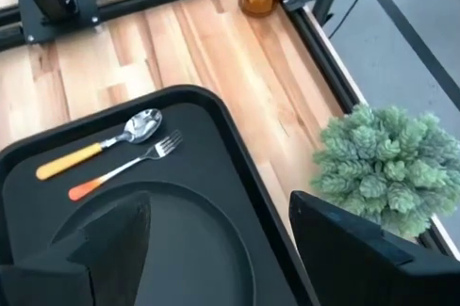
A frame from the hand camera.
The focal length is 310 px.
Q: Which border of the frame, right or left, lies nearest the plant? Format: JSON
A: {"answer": "right"}
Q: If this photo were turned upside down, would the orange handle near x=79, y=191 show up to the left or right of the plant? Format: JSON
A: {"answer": "right"}
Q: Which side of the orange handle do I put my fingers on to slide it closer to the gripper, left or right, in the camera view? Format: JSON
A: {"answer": "left"}
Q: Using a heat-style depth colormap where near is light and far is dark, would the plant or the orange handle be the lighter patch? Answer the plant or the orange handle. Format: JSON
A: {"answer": "the plant"}
